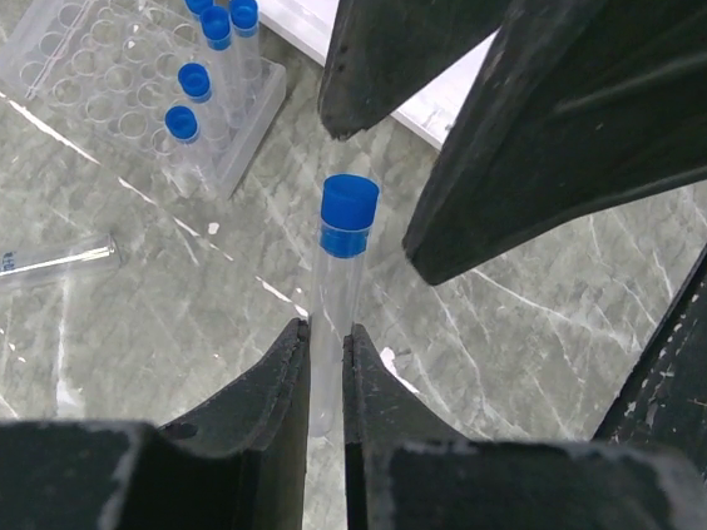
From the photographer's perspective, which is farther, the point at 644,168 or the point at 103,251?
the point at 103,251

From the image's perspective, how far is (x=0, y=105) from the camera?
309 millimetres

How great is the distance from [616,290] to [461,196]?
0.954 ft

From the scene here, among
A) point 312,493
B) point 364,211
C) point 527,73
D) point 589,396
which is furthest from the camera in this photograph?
point 589,396

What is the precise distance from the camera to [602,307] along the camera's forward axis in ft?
1.089

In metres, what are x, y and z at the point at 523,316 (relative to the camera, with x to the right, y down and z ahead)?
(0.102, 0.031, 0.326)

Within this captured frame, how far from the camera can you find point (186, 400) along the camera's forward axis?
299mm

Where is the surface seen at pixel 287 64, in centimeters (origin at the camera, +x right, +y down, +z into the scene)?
(-4.0, -12.3, 33.1)

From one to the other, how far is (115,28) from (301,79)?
0.113 m

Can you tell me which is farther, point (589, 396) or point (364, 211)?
point (589, 396)

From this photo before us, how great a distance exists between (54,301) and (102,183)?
0.071 meters

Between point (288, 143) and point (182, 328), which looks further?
point (288, 143)

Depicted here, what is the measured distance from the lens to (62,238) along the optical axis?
30.3cm

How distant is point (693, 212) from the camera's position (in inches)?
13.66

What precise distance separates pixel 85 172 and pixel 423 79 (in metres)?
0.248

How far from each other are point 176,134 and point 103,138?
105 millimetres

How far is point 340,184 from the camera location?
0.123 meters

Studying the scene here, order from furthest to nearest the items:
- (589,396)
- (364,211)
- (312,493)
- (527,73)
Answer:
1. (589,396)
2. (312,493)
3. (364,211)
4. (527,73)

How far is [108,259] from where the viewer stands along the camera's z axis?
30.4 centimetres

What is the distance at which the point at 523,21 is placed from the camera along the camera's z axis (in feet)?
0.232

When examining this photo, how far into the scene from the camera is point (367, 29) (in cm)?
11.5

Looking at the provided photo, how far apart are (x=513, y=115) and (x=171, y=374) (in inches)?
10.57

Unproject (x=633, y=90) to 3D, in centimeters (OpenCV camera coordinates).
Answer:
(4.1, -2.5, 7.9)
